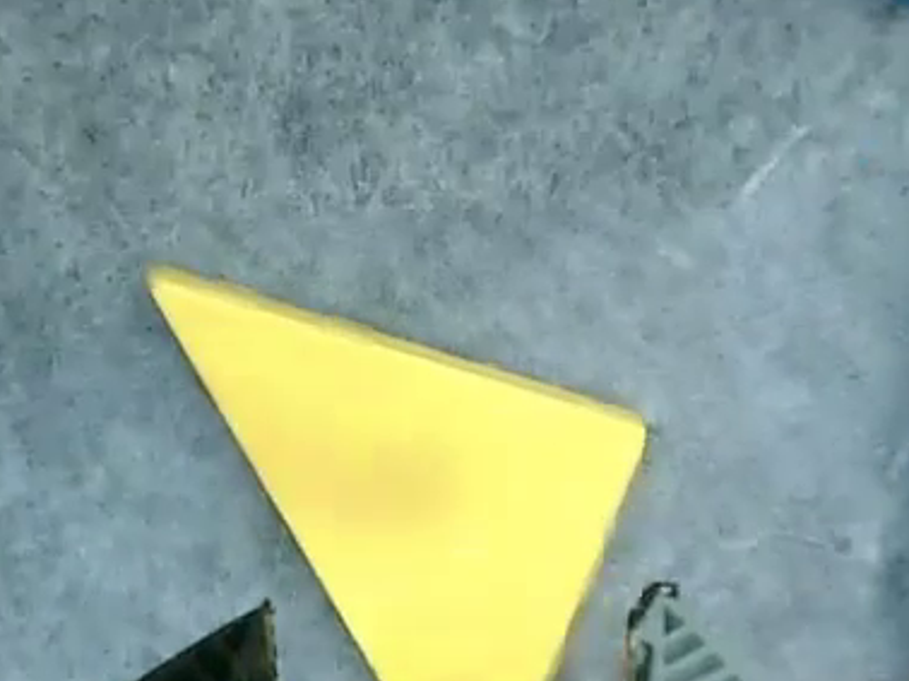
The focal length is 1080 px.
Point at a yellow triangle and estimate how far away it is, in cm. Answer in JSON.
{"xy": [448, 492], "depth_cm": 14.9}
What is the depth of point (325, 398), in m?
0.146
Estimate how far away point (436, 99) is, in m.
0.139
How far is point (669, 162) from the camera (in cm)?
14.0
